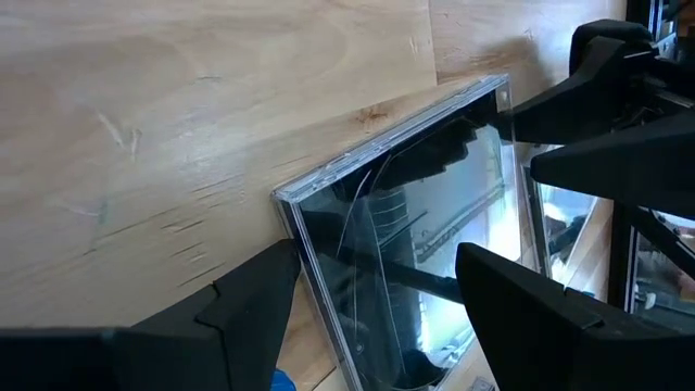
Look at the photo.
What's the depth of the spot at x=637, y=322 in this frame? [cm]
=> 6.1 cm
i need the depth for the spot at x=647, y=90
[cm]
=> 18.6 cm
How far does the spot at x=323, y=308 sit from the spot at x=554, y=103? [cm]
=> 15.9 cm
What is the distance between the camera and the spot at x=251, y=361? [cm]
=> 7.2 cm
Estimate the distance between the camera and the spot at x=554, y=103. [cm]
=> 18.3 cm
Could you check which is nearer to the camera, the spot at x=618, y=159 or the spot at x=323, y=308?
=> the spot at x=323, y=308
